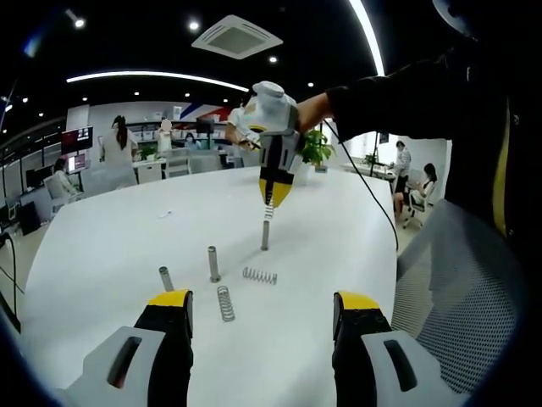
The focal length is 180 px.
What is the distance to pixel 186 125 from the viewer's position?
16.139 ft

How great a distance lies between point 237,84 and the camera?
4.000 meters

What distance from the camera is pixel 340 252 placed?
1.134 feet

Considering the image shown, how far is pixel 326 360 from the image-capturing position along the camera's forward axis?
0.439 ft

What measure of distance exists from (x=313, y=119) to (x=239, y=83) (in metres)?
5.129

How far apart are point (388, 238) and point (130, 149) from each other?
8.578 feet

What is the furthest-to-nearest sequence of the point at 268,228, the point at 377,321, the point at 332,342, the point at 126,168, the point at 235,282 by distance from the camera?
the point at 126,168, the point at 268,228, the point at 235,282, the point at 332,342, the point at 377,321

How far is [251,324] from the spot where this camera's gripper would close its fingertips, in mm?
106

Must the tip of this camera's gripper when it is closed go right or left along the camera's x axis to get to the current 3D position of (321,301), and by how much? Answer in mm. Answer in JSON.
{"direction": "right", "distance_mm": 74}

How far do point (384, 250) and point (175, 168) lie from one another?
3.069 meters

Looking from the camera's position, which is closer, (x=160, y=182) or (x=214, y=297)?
(x=214, y=297)

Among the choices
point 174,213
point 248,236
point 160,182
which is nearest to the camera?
point 248,236

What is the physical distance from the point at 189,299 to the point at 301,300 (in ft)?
0.578

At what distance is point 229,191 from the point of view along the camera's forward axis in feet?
2.480

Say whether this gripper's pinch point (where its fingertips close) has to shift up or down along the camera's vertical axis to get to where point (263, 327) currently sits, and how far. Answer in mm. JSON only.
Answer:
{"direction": "down", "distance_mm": 80}

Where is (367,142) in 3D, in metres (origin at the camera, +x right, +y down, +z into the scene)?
(2.905, -2.003, 4.328)

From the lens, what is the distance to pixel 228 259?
312mm

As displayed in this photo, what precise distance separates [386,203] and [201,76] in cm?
436.5

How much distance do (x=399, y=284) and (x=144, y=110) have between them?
6.220 m

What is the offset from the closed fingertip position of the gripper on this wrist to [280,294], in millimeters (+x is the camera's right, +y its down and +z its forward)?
(17, 60, 121)

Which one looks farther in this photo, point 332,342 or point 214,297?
point 214,297

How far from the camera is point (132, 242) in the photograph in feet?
1.043

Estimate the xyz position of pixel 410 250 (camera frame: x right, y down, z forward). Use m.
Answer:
(0.309, 0.084, 0.288)

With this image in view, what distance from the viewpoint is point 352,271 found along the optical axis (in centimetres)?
28.4

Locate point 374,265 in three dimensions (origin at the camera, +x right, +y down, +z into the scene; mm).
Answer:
(212, 107, 295)

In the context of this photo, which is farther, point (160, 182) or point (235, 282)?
point (160, 182)

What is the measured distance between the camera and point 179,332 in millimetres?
62
